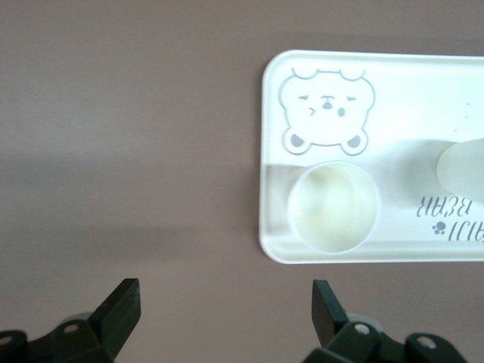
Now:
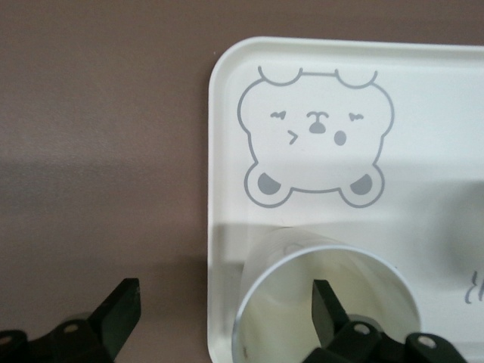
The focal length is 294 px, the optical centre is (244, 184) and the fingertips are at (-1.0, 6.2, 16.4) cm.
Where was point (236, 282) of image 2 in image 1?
[277, 201]
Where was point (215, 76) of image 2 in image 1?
[266, 73]
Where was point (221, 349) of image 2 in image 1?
[268, 241]
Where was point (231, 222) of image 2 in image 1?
[274, 164]
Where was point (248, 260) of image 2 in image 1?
[285, 186]
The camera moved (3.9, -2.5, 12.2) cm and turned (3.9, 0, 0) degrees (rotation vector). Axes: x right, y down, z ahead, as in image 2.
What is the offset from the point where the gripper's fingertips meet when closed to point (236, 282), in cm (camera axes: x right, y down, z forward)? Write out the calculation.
Match in image 1: (277, 201)
Lens distortion: small
Without the rotation = (277, 201) rotated by (-3.9, 0, 0) degrees = (277, 221)
Parallax in y = 221 − 282 = -61 px
Pixels from centre = 221 − 184 = 37 px
Depth = (focal length × move down − pixels from centre × move ahead) ÷ parallax = (294 × (-2.5) − 37 × 12.2) ÷ (-61) = (-735 − 451.4) ÷ (-61) = -1186.4 ÷ (-61) = 19.4 cm
Right of the camera = (x − centre x) × depth ÷ focal length = (236 − 244) × 19.4 ÷ 294 = -0.5 cm
Down from the camera = (y − centre y) × depth ÷ focal length = (282 − 184) × 19.4 ÷ 294 = 6.5 cm
Offset = (right, down, depth) − fingertips = (-0.5, 6.5, 19.4) − (-1.0, 6.2, 16.4) = (0.5, 0.3, 3.0) cm
Between the fingers? no
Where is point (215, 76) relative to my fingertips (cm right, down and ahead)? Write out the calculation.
Match in image 1: (266, 73)
Lens distortion: small
Without the rotation = (266, 73) rotated by (-3.9, 0, 0) degrees = (265, 95)
Parallax in x = 265 − 215 = 50 px
Pixels from centre = 265 − 244 = 21 px
Depth = (focal length × move right − pixels from centre × move ahead) ÷ parallax = (294 × 3.9 − 21 × 12.2) ÷ 50 = (1146.6 − 256.2) ÷ 50 = 890.4 ÷ 50 = 17.8 cm
Right of the camera = (x − centre x) × depth ÷ focal length = (215 − 244) × 17.8 ÷ 294 = -1.8 cm
Down from the camera = (y − centre y) × depth ÷ focal length = (76 − 184) × 17.8 ÷ 294 = -6.5 cm
Offset = (right, down, depth) − fingertips = (-1.8, -6.5, 17.8) − (-1.0, 6.2, 16.4) = (-0.8, -12.7, 1.4) cm
Between the fingers? no
